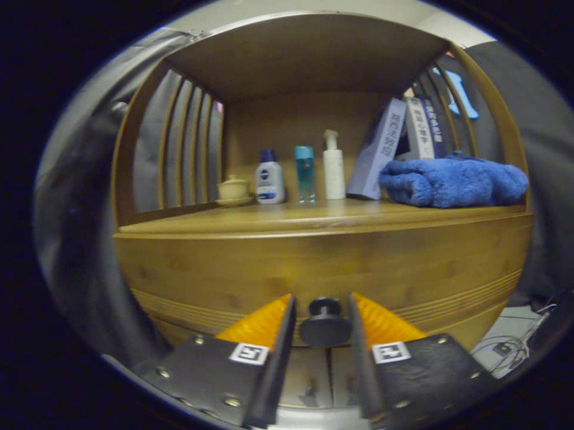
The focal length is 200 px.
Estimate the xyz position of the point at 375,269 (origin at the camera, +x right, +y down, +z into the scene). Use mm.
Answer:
(71, 51, 141)

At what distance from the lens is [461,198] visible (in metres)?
0.142

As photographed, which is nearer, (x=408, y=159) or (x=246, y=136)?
(x=408, y=159)

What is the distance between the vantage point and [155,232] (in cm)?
18.8

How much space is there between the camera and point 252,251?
0.157 metres

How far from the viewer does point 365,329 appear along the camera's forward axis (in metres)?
0.083

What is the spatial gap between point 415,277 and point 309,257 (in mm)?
98

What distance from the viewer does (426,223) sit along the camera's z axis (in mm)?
137

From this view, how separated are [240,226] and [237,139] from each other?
45.5 cm

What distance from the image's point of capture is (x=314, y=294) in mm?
152

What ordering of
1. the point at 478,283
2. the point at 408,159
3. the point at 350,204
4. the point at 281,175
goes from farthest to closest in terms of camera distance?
1. the point at 281,175
2. the point at 408,159
3. the point at 350,204
4. the point at 478,283

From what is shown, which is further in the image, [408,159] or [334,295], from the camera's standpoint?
[408,159]

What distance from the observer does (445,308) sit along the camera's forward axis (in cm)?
12.8

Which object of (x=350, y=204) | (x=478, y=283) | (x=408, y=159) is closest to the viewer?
(x=478, y=283)

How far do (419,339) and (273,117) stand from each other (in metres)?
0.595

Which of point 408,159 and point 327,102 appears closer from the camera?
point 408,159

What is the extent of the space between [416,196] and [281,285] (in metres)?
0.168

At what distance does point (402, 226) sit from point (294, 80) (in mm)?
508

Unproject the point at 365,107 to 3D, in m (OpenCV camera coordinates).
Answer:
(0.203, -0.357, 0.443)

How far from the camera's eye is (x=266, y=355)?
6.2 cm

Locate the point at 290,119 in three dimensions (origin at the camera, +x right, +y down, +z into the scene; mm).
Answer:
(-3, -305, 489)

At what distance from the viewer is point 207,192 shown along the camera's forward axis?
1.507 feet

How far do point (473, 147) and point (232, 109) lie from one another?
628 mm
